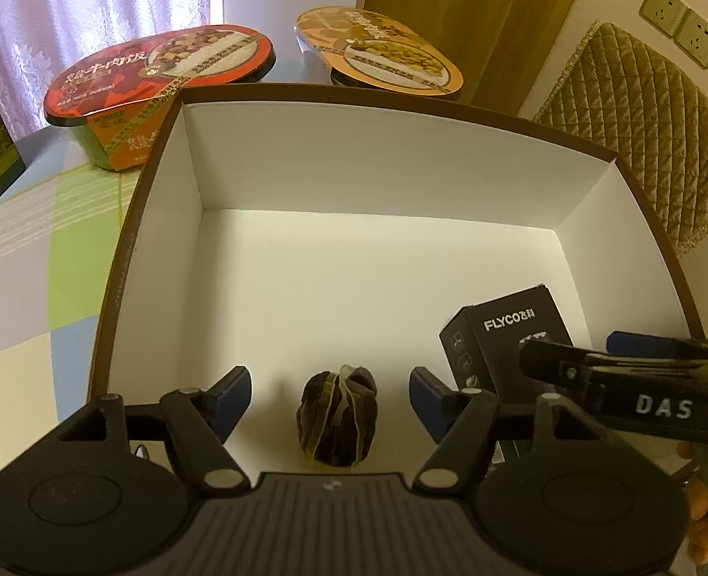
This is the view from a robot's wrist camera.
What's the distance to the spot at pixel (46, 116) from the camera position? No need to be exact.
Depth: 0.19 m.
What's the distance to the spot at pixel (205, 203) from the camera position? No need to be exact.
Depth: 0.26 m.
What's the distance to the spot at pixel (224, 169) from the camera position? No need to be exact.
Depth: 0.23 m.
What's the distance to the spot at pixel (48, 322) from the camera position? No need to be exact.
Depth: 0.20 m.
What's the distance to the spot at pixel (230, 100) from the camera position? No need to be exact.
Depth: 0.18 m.
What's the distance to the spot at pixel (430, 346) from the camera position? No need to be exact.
Depth: 0.25 m.
